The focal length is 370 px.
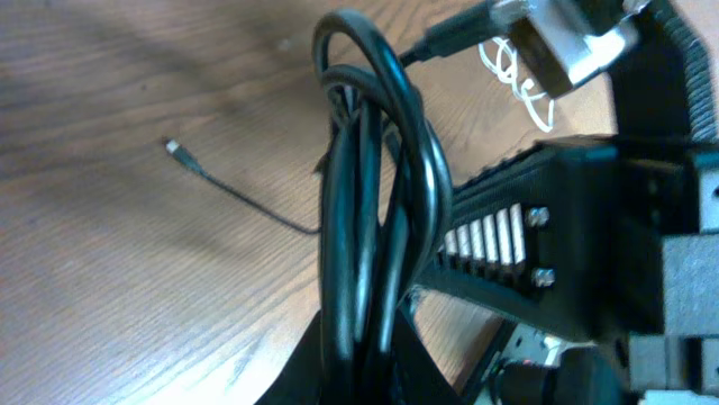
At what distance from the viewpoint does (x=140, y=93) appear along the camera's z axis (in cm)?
29.9

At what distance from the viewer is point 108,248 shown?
10.26 inches

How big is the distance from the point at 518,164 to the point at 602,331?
6.1cm

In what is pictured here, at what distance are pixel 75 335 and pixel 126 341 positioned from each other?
30mm

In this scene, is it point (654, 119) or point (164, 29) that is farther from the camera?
point (164, 29)

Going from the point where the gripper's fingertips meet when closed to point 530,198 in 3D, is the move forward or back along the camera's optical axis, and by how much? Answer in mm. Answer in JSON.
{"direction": "forward", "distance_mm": 30}

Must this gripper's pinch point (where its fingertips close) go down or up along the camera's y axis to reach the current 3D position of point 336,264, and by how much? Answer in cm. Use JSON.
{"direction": "up", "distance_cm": 2.4}

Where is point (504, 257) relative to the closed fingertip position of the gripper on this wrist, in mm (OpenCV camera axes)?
(54, -14, 40)

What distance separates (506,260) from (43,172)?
0.300 meters

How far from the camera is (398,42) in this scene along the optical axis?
509 mm

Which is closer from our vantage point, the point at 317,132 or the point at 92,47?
the point at 92,47

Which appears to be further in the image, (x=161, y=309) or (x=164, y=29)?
(x=164, y=29)

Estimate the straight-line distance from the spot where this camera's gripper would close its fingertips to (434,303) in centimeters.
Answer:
35.5

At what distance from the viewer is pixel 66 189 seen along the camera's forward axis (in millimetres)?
255

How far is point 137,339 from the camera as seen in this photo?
25.8 cm

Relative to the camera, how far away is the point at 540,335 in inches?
18.81

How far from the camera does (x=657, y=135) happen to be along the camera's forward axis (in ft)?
0.405

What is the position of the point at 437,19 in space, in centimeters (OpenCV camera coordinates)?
(12.0, -29.2, 57.9)

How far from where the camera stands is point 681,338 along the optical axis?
0.095 m

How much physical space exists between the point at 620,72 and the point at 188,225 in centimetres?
29.5

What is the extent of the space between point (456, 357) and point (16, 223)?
16.65 inches

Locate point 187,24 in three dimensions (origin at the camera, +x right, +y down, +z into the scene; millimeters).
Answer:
(-163, -166, 337)

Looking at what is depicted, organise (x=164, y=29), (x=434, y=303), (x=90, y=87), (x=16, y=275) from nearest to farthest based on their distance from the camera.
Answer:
(x=16, y=275) → (x=90, y=87) → (x=164, y=29) → (x=434, y=303)

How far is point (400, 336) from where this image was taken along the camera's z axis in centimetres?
7.6

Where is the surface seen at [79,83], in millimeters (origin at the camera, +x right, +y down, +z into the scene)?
(-216, -91, 275)

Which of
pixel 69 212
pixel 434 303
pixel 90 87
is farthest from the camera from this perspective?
pixel 434 303

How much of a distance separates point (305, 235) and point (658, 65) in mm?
291
